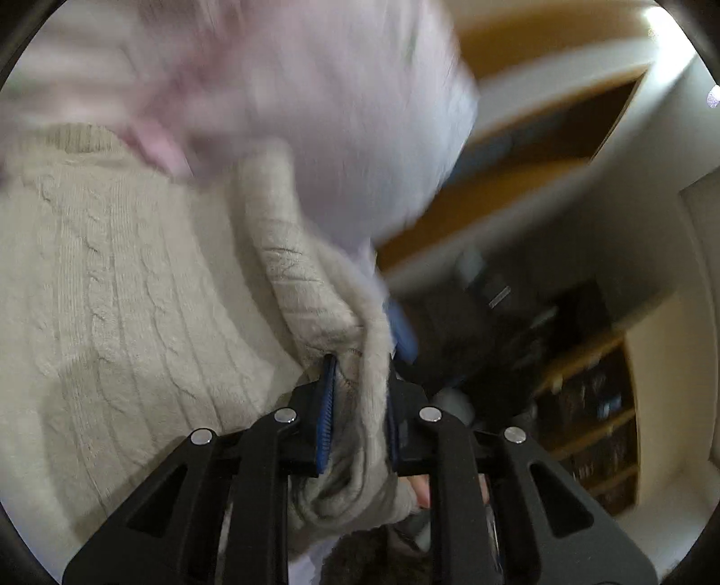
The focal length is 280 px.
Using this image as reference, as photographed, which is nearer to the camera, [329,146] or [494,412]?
[494,412]

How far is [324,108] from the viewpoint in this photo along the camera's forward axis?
193mm

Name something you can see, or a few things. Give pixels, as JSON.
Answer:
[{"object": "cream cable-knit sweater", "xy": [117, 288]}]

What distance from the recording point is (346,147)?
23.5 cm

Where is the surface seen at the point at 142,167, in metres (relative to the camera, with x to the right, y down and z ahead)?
(-0.167, -0.101, 0.148)

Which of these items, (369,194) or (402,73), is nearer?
(402,73)

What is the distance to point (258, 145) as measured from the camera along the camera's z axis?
195 millimetres

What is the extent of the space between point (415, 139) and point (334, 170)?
0.328 ft

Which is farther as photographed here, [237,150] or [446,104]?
[446,104]

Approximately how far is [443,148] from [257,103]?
0.24m

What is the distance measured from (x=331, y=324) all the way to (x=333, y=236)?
26.9cm

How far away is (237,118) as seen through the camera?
17.4 centimetres

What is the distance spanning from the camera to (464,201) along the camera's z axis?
77.66 inches

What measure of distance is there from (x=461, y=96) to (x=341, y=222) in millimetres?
234

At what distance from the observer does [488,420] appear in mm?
195

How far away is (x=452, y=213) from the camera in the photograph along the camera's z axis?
199.9 centimetres

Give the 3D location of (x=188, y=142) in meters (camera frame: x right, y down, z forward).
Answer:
(-0.139, -0.127, 0.169)

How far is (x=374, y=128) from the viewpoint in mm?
230
